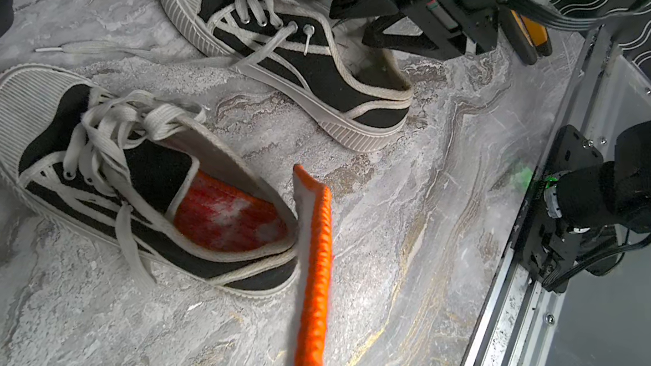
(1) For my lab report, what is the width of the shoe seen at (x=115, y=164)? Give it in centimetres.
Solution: Close to 10.2 centimeters.
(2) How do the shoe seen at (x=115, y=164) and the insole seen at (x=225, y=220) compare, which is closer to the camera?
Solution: Pretty sure it's the shoe.
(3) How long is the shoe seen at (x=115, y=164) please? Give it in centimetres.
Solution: 23.2 centimeters, roughly.
